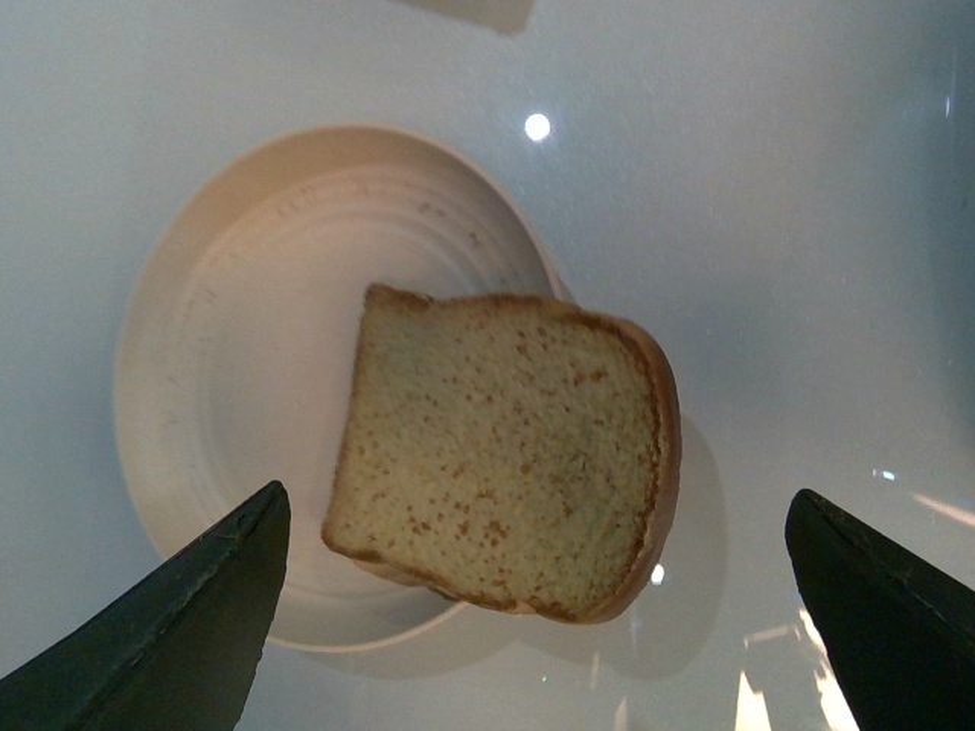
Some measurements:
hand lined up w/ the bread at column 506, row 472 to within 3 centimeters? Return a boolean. false
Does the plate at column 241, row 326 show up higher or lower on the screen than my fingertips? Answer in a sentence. The plate at column 241, row 326 is higher in the image.
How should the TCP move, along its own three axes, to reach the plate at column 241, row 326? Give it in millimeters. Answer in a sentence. Measured from the fingertips in the tool frame, the plate at column 241, row 326 lies 127 millimeters to the left, 57 millimeters down and 187 millimeters forward.
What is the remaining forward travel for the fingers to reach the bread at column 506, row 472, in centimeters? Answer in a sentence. Looking down the gripper's axis, the fingertips are behind the bread at column 506, row 472 by 8.5 centimeters.
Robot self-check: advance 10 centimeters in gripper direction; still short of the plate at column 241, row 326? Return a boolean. true
